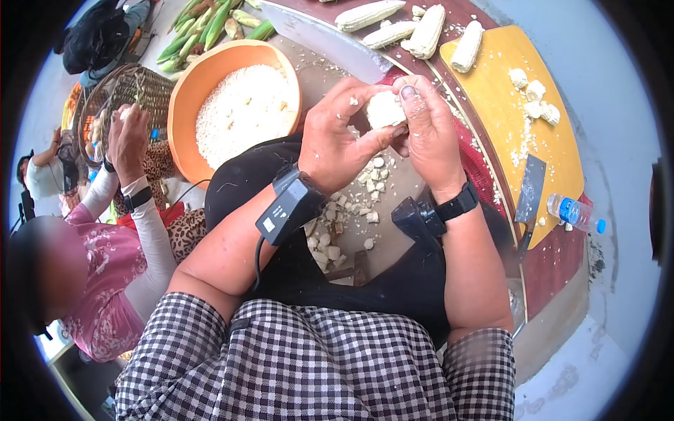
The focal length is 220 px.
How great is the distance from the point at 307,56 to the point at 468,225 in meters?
0.798

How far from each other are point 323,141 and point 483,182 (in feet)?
1.533

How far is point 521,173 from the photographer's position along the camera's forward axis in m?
0.395

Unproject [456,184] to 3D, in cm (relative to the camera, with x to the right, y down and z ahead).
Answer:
(12.1, -2.8, 19.4)

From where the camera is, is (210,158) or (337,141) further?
(210,158)

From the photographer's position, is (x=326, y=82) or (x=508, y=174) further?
(x=326, y=82)

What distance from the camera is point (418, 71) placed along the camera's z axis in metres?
0.387

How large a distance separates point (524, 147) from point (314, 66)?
0.737 metres

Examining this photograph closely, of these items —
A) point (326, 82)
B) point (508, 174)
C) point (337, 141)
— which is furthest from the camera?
point (326, 82)

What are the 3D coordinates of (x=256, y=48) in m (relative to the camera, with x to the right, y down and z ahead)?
(-0.298, -0.609, 0.584)

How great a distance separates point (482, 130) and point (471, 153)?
0.216ft

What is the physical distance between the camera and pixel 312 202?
0.587ft

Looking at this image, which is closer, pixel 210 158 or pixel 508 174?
pixel 508 174

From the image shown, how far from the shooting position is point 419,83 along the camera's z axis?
176 millimetres

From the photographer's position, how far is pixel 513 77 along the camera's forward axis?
0.328m

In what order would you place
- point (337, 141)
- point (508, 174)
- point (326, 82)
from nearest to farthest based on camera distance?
1. point (337, 141)
2. point (508, 174)
3. point (326, 82)

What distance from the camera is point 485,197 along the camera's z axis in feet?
1.527

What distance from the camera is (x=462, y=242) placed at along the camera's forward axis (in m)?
0.210

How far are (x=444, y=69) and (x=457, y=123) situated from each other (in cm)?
13.7

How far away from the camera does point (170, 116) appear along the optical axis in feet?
1.787

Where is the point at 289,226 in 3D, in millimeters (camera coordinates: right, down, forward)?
(-42, 13, 185)

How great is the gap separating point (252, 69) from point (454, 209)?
0.802m

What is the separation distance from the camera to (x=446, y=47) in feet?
1.133
